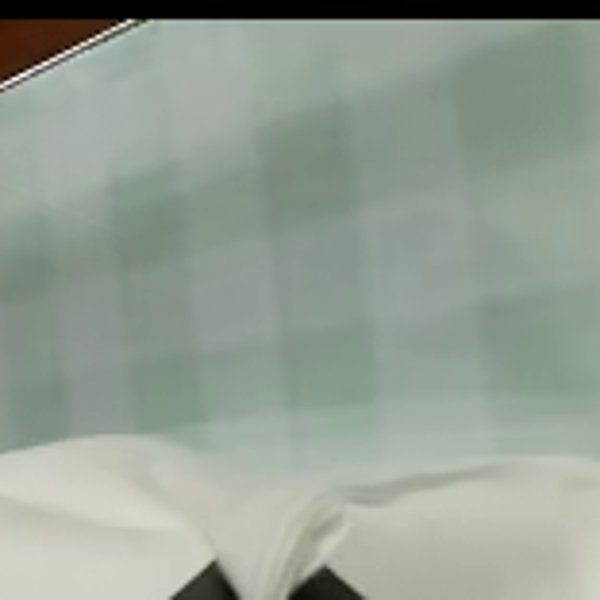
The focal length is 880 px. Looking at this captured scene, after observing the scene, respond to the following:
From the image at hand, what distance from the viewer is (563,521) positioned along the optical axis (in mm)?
287

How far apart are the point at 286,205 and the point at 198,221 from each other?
4.3cm

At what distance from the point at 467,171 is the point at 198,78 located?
0.128 m

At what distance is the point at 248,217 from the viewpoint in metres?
0.352

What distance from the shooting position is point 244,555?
17.8cm

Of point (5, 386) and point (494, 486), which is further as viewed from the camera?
point (5, 386)

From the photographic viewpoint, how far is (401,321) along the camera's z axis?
0.316 m

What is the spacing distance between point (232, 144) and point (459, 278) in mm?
111

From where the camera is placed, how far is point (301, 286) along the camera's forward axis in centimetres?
33.8

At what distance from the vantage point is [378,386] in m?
0.319

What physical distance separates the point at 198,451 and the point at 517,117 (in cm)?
18.1

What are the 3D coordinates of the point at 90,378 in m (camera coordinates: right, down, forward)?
(-0.095, 0.035, 0.393)

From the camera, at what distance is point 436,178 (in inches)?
12.22

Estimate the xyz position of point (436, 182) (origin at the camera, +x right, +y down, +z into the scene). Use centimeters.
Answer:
(4.7, -4.0, 31.0)

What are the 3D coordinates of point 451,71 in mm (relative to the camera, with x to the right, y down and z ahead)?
(51, -77, 312)

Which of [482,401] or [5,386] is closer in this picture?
[482,401]

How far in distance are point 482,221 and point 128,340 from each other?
0.537 feet

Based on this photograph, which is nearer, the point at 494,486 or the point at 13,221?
the point at 494,486

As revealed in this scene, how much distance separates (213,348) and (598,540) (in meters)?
0.162

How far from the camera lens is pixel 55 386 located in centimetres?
40.5

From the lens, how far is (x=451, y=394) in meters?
0.304
